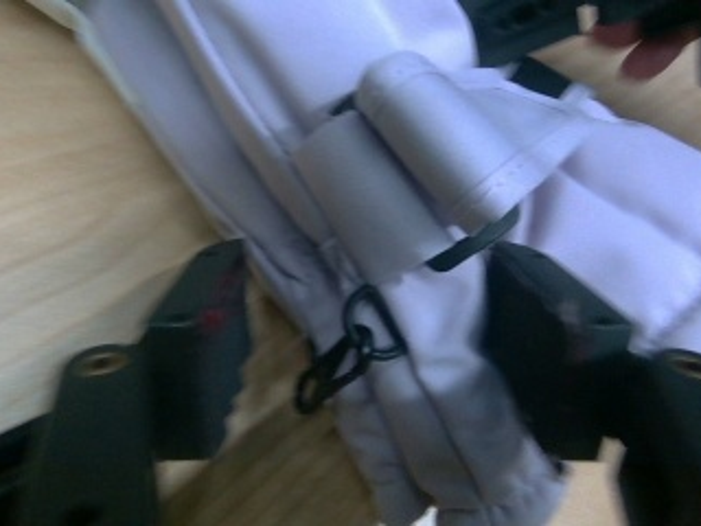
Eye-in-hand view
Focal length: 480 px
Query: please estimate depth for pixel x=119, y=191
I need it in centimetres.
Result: Roughly 11.4 cm.
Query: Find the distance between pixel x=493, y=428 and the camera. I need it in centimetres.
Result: Roughly 8.5 cm.
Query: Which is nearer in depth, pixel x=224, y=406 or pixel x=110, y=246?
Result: Pixel x=224, y=406.
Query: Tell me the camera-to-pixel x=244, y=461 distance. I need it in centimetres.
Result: Roughly 9.9 cm.
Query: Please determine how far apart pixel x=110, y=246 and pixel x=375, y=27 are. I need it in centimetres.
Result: Roughly 7.9 cm.
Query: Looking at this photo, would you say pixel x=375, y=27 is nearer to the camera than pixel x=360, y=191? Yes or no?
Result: No.
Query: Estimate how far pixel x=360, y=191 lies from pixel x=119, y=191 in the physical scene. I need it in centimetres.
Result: Roughly 6.6 cm.
